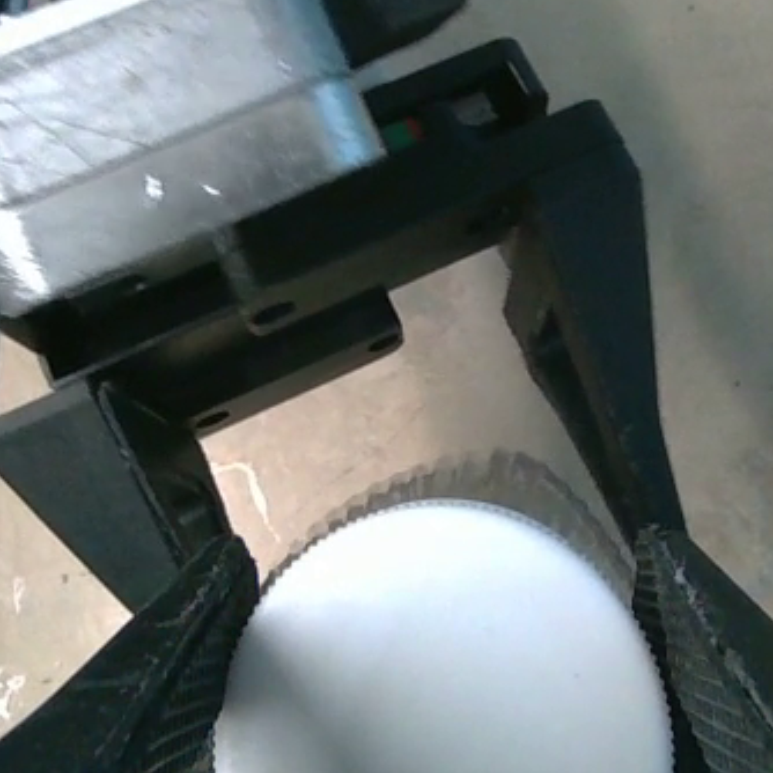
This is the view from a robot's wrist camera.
(1) From which side should air be blown at the metal block at (135, 128) to move it toward the photo's middle, right or left?
Solution: Left
(2) If I add a logo on one half, which half keeps it off the metal block at (135, 128), right or left?
Solution: Right
